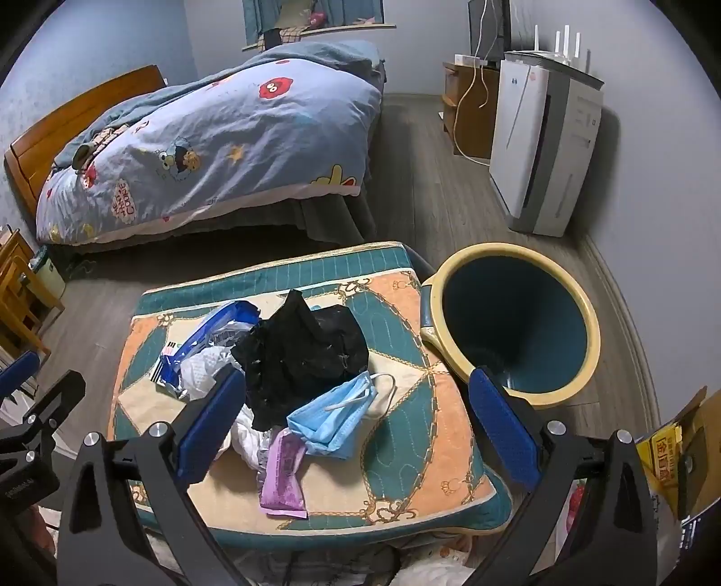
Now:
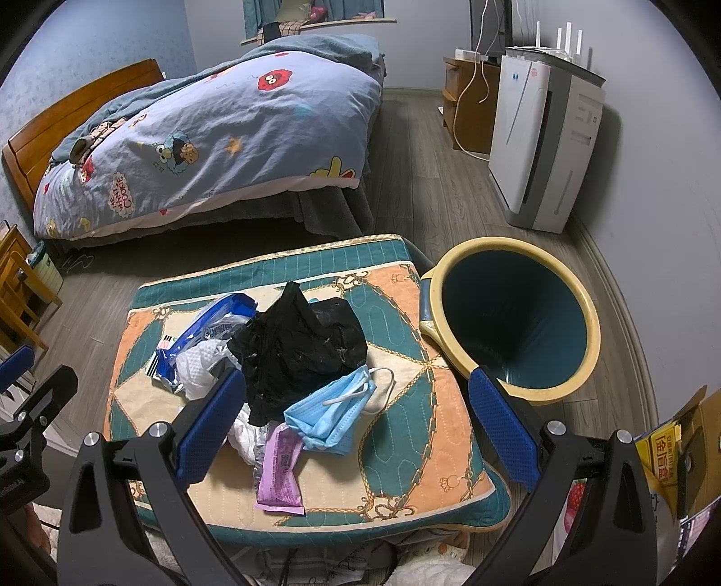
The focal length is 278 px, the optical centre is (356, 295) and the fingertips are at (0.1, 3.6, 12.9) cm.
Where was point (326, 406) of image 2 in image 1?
[328, 411]
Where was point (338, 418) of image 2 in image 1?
[340, 423]
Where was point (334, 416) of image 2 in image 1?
[336, 421]
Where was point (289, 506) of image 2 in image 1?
[292, 509]
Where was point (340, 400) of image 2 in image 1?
[342, 405]
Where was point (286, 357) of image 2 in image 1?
[289, 364]
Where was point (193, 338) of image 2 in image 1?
[197, 344]
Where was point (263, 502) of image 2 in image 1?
[266, 505]
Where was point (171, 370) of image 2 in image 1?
[175, 376]
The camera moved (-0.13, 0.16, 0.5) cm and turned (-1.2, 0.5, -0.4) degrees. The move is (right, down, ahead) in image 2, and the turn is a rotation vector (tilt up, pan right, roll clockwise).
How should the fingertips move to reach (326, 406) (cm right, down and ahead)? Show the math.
In image 1: (328, 411)
Lens distortion: small
Without the rotation = (328, 411) rotated by (1.2, -0.5, 0.4) degrees = (325, 404)
Parallax in y = 404 - 406 = -2 px, too small to triangulate
Depth: about 22.4 cm
Right of the camera: about -2.6 cm
Down from the camera: about 9.5 cm
From the fingertips = (right, down, depth) - fingertips = (-2.6, 9.5, 22.4) - (0.1, 3.6, 12.9) = (-2.7, 5.9, 9.5) cm
If I closed now, would that point be between the fingertips? no
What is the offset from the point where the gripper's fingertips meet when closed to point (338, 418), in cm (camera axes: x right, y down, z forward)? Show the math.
In image 1: (340, 423)
Lens distortion: small
Without the rotation = (340, 423) rotated by (1.2, -0.5, 0.4) degrees = (337, 416)
Parallax in y = 416 - 418 = -2 px, too small to triangulate
Depth: about 21.9 cm
Right of the camera: about -1.6 cm
Down from the camera: about 10.4 cm
From the fingertips = (right, down, depth) - fingertips = (-1.6, 10.4, 21.9) - (0.1, 3.6, 12.9) = (-1.7, 6.8, 9.0) cm
If I closed now, would that point be between the fingertips? no
